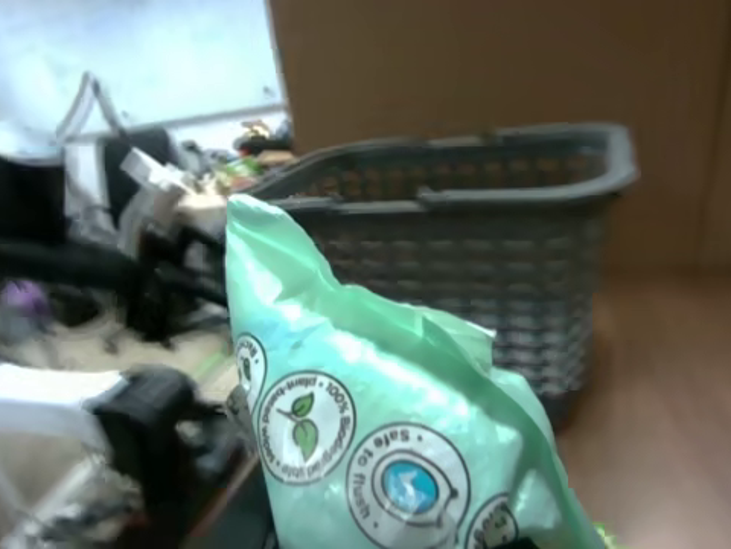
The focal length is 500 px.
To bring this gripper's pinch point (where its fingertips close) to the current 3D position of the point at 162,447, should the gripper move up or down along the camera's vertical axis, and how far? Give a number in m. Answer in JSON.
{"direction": "down", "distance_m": 0.122}

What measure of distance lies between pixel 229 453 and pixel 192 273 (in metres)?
0.21

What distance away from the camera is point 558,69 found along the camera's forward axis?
2.528 ft

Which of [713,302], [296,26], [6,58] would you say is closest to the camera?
[713,302]

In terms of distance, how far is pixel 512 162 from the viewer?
0.68m

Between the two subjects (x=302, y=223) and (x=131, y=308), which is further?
(x=302, y=223)

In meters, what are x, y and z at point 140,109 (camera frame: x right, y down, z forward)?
(-1.229, -0.905, 2.696)

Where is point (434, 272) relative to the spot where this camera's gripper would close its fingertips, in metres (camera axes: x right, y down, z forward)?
(0.067, -0.037, 0.389)

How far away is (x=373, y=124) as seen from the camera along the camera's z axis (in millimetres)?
893

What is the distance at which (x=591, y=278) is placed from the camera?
1.564 ft

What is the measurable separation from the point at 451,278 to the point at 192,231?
10.08 inches

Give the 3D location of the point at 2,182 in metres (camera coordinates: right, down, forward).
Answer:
(-0.270, -0.069, 0.366)

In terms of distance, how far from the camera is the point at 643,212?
81.9 centimetres

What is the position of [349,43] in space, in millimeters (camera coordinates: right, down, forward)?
(-27, -399, 850)

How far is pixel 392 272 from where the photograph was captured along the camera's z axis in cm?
50.3

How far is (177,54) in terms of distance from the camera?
2528 mm

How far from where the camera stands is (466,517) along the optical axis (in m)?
0.06

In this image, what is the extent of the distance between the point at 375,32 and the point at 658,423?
71.1 centimetres

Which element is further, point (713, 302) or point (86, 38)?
point (86, 38)

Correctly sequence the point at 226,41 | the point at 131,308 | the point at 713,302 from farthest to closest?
the point at 226,41
the point at 713,302
the point at 131,308

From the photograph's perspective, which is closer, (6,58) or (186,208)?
(186,208)

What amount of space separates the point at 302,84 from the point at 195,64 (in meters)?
1.94

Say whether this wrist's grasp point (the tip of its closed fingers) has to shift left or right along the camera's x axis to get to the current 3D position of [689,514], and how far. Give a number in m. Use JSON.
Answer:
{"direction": "right", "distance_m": 0.286}

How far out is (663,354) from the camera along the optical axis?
2.092 feet

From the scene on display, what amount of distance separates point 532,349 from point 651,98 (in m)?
0.51

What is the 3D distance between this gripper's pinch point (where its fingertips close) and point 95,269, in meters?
0.38
